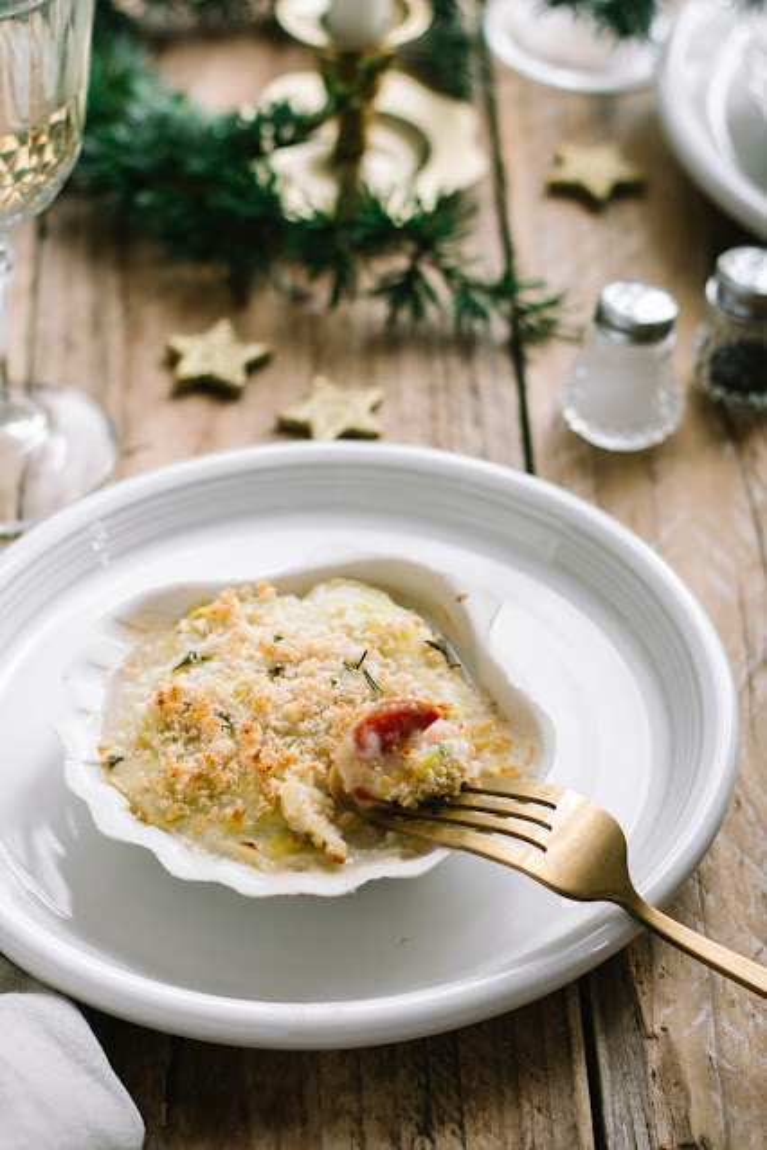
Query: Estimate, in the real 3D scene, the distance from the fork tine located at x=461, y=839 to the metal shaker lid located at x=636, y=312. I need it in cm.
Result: 21.2 cm
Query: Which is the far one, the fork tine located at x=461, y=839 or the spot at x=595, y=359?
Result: The spot at x=595, y=359
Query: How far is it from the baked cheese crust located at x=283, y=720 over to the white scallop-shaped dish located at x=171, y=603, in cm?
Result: 5.6 cm
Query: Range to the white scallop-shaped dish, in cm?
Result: 49.5 cm
